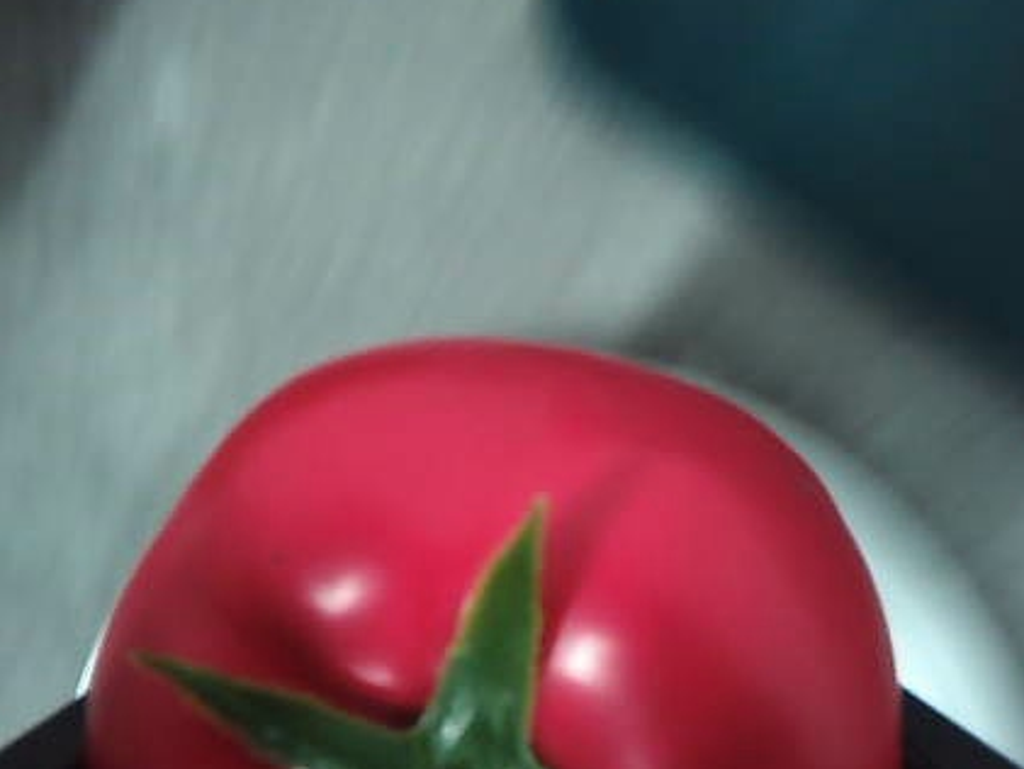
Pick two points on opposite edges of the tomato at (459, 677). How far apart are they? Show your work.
Physical span: about 6.5 cm
Edge pixels: (96, 677), (893, 677)
Span in the image = 893 - 96 = 797 px
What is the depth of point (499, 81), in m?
0.222
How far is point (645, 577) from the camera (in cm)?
7.9
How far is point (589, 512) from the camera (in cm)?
8.1
